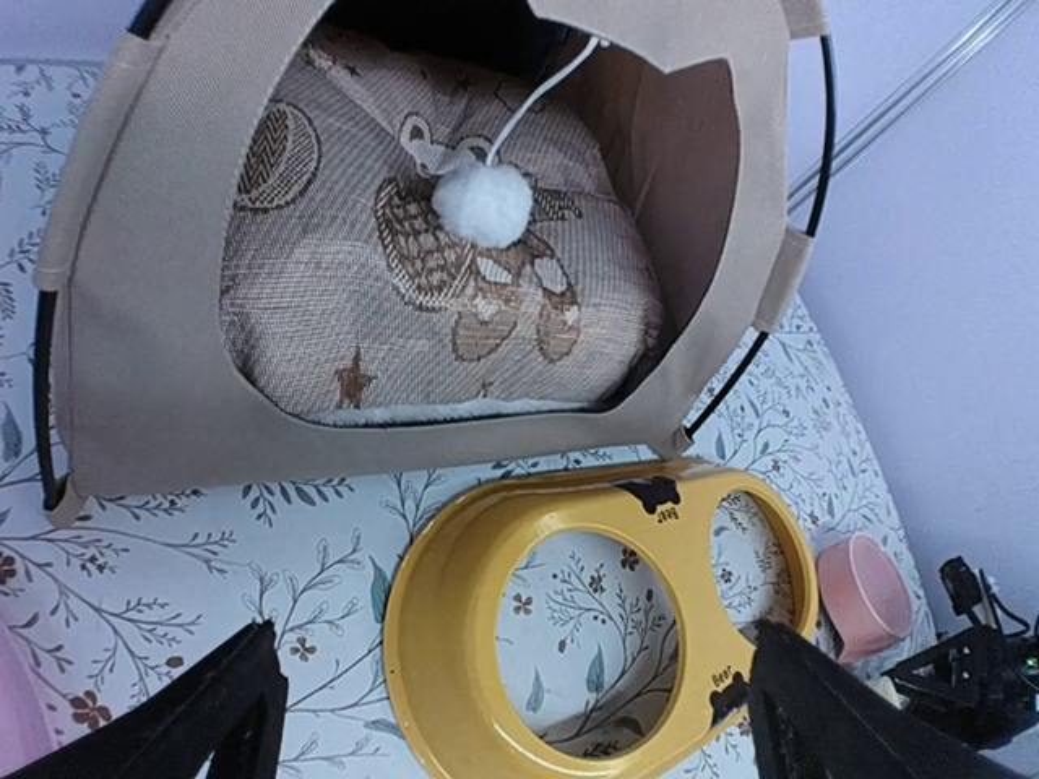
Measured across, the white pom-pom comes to 0.045 m.
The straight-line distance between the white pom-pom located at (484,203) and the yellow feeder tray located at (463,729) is 0.243 m.
